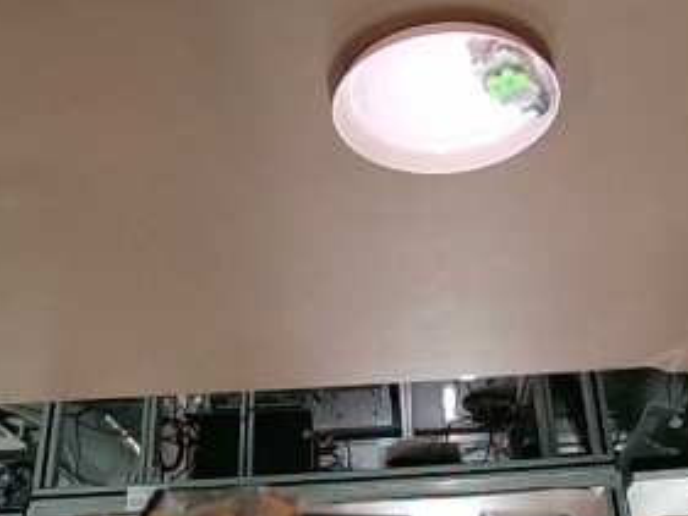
How far off is the surface at <121, 11> from whoever took this picture? Use cm.
Answer: Roughly 68.1 cm.
Say the depth of the surface at <547, 101>. Use cm.
Answer: Roughly 74.9 cm.
I want the one farther from the camera, the surface at <561, 231> or the surface at <402, 135>.
Answer: The surface at <561, 231>.
Checking: how far is the surface at <669, 326> from my camera right now? Use cm.
Answer: Roughly 119.7 cm.
Give me the depth of the surface at <640, 177>. Use cm.
Answer: Roughly 88.3 cm.
What is the distance between the surface at <669, 326> and the surface at <121, 11>, measured point to point? Use cm.
Answer: Roughly 81.8 cm.
So how far away from us is the surface at <441, 338> in this picture? Use cm.
Answer: Roughly 120.7 cm.
How far is the surface at <441, 338> from the surface at <561, 231>? Use cm.
Answer: Roughly 28.8 cm.
